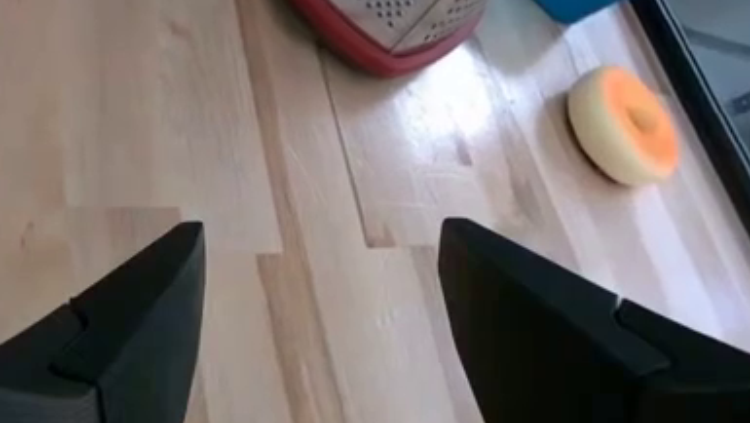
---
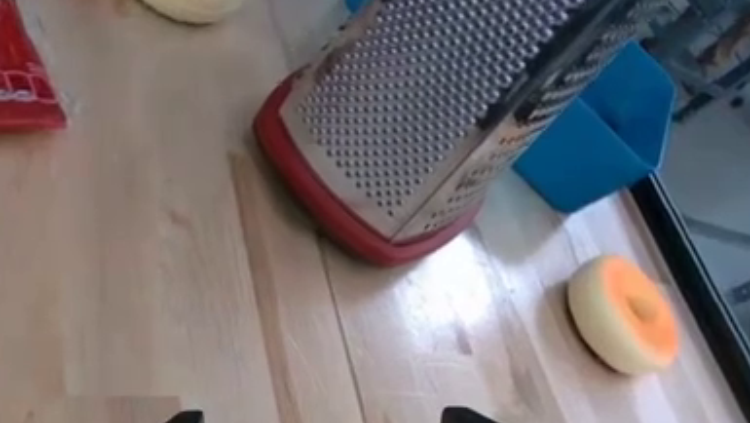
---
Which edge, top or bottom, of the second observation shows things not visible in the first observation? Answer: top
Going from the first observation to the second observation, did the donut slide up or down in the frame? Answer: down
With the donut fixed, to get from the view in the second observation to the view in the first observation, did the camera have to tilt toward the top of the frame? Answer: no
